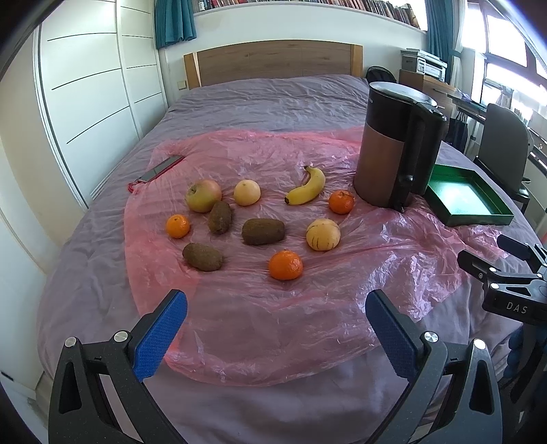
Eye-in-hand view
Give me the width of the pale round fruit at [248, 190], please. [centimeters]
Roughly 5.2 centimeters
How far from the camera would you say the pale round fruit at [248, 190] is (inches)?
Roughly 15.2 inches
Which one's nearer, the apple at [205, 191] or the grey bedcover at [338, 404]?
The grey bedcover
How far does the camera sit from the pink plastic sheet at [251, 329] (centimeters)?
Roughly 22.0 centimeters
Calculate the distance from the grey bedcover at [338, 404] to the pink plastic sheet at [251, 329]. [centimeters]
Roughly 13.3 centimeters
